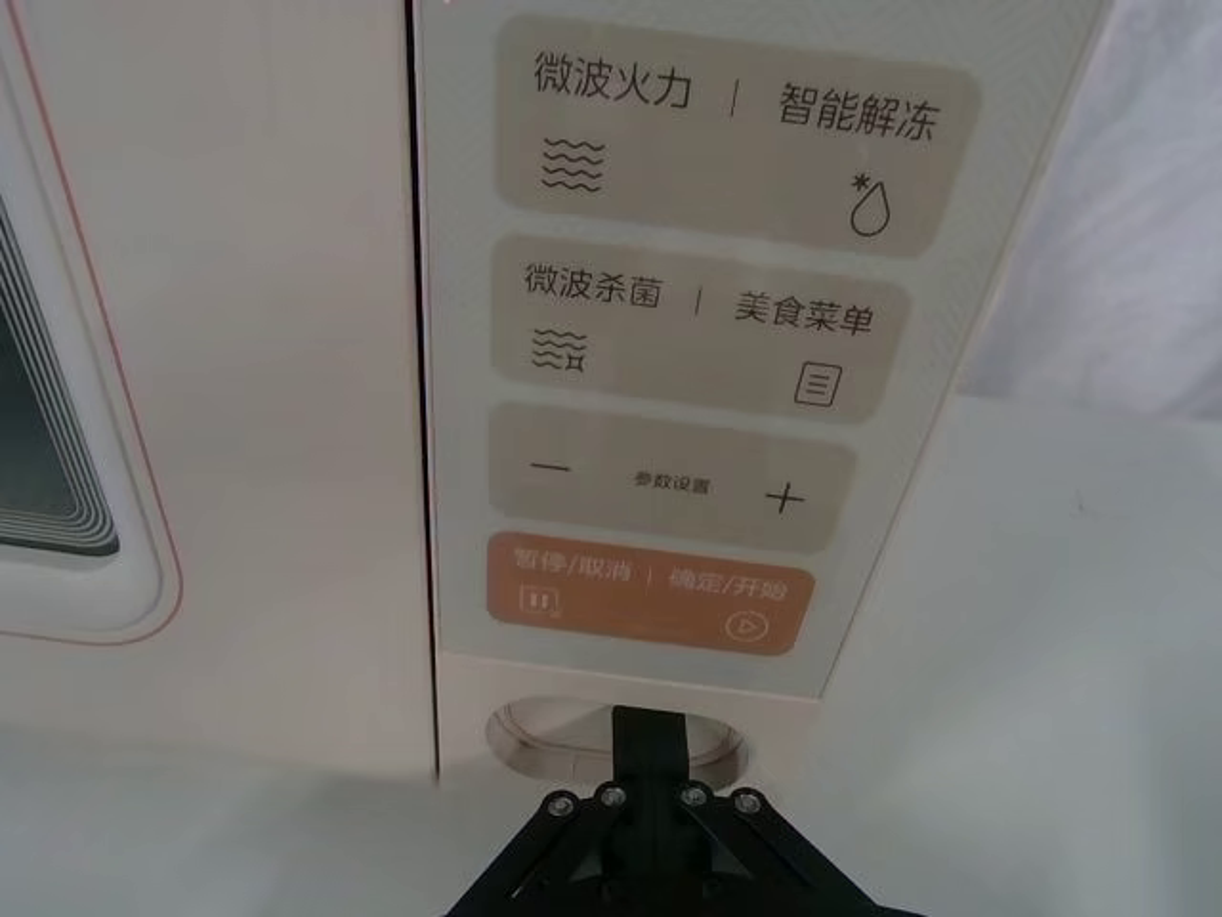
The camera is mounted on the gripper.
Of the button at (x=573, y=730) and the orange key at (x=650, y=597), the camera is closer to the orange key.
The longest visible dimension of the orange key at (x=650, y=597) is 5.8 centimeters.
